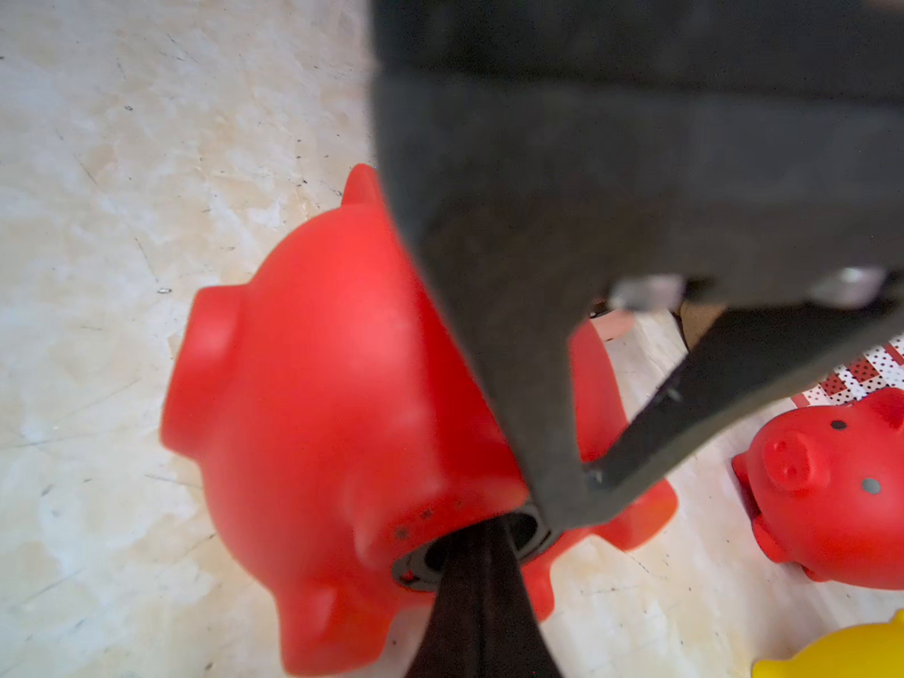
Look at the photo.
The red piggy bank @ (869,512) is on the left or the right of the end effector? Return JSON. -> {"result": "right"}
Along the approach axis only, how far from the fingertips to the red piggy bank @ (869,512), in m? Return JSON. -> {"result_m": 0.088}
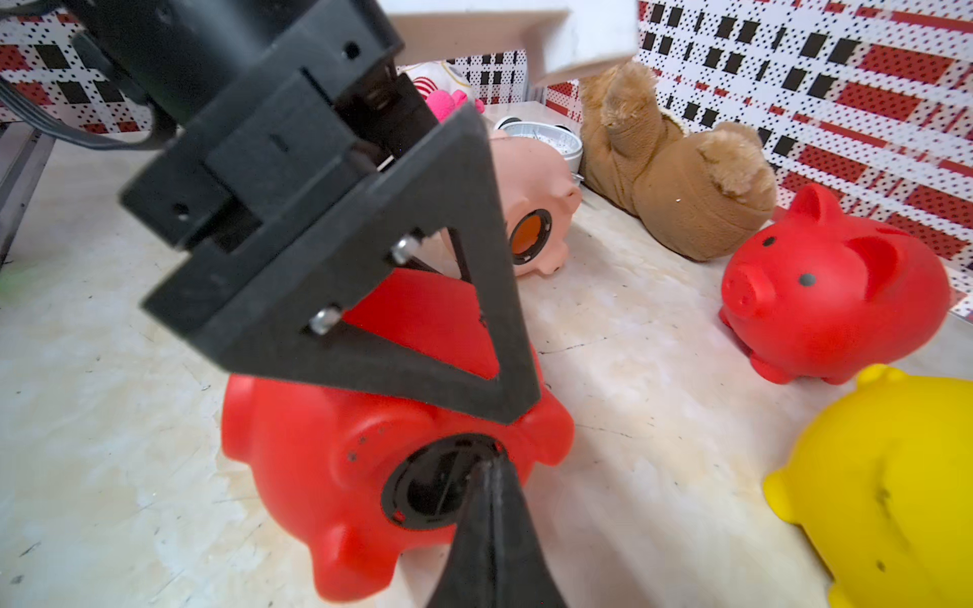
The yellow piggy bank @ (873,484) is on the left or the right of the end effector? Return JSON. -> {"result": "right"}
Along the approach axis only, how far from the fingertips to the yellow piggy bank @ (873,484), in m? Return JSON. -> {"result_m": 0.030}
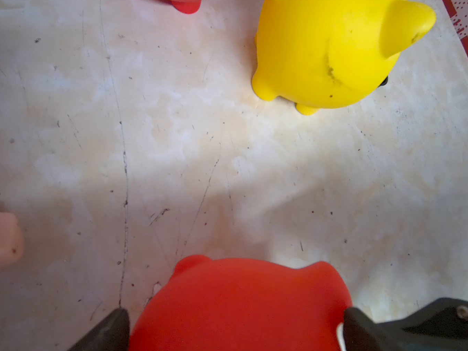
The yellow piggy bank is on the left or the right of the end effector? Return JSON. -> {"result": "right"}
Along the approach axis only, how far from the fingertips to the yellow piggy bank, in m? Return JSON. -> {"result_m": 0.116}
